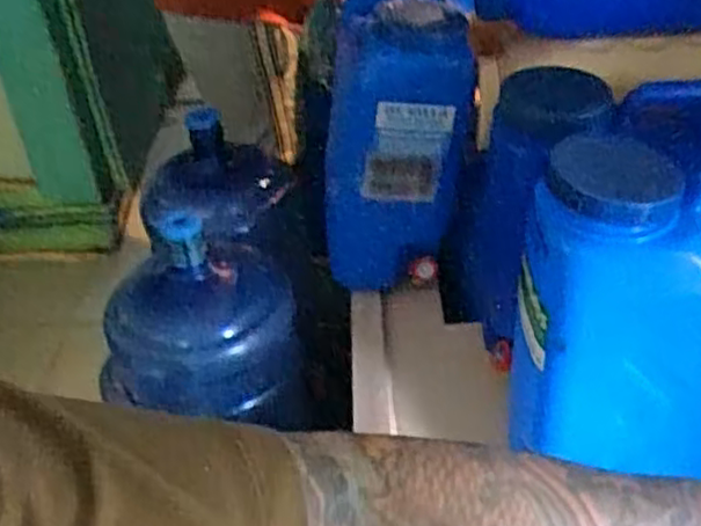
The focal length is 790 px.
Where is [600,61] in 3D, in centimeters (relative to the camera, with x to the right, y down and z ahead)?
(31.0, -24.9, 94.6)

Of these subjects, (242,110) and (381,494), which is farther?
(242,110)

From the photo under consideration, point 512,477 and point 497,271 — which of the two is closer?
point 512,477

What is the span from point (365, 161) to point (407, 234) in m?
0.125

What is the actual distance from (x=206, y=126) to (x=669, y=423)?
29.20 inches

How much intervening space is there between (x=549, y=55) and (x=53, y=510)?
83.5cm

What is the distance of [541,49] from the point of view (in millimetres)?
951

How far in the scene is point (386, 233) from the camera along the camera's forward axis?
3.591ft

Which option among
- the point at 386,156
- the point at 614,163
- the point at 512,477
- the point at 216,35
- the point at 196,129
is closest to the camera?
the point at 512,477

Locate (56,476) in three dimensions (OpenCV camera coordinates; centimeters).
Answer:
(-9.0, 6.6, 25.7)

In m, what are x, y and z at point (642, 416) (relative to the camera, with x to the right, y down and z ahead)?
(0.289, 0.152, 0.768)

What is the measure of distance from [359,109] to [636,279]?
439mm

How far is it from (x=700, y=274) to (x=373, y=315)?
1.837ft

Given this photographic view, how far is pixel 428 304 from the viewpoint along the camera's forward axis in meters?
1.134

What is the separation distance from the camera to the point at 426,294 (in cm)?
112.8

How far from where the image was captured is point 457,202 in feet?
3.414

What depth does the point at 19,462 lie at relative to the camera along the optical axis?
25.2 centimetres

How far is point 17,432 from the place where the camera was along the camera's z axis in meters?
0.260

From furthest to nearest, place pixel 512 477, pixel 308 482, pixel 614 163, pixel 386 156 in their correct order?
pixel 386 156 → pixel 614 163 → pixel 512 477 → pixel 308 482

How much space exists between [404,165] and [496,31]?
8.04 inches

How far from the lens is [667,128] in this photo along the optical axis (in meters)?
0.860

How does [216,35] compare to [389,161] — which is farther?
[216,35]

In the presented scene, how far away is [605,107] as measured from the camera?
87.9 cm
